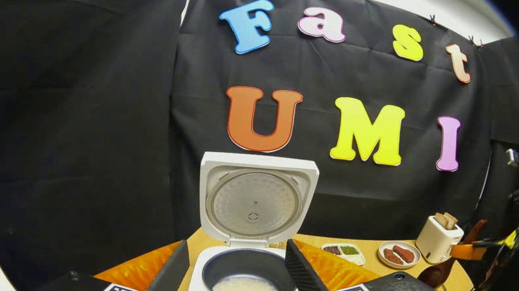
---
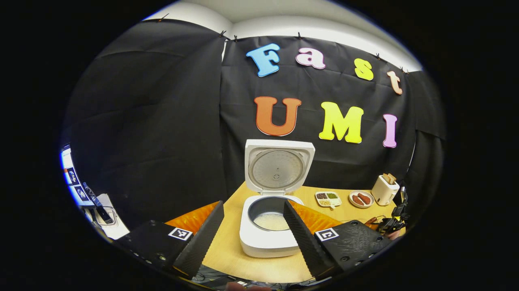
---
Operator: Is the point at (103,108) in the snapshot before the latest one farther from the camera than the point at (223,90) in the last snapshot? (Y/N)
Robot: N
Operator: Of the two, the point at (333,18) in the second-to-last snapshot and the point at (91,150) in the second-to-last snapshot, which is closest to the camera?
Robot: the point at (91,150) in the second-to-last snapshot
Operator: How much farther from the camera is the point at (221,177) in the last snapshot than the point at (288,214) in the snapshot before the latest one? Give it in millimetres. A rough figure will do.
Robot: 546 mm
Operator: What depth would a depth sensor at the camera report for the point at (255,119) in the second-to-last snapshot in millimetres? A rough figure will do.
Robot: 918 mm
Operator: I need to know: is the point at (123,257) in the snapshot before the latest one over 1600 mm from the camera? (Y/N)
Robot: N
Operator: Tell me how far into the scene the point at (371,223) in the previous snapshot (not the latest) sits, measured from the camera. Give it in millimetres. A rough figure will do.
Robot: 835 mm
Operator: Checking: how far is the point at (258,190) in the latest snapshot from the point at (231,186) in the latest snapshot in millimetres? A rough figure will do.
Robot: 647 mm
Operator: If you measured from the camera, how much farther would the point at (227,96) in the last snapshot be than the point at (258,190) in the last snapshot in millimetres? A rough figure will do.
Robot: 387 mm
